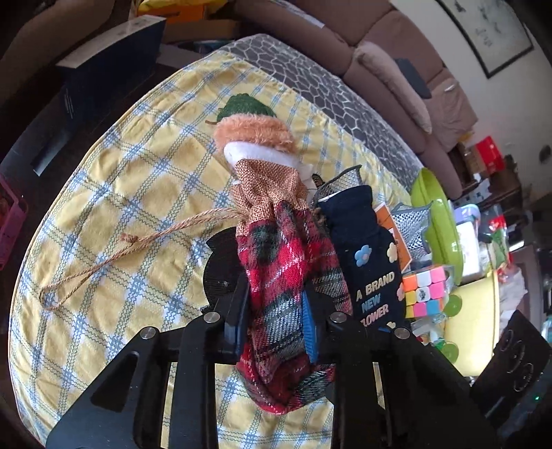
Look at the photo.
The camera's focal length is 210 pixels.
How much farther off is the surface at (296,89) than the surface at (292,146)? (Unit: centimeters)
13.4 cm

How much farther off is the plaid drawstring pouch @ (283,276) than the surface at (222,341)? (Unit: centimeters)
3.9 cm

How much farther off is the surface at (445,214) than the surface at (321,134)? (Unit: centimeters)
16.0 cm

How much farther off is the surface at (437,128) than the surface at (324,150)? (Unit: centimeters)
88.3 cm

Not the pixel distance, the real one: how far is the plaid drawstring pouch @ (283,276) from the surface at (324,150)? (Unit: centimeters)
20.9 cm

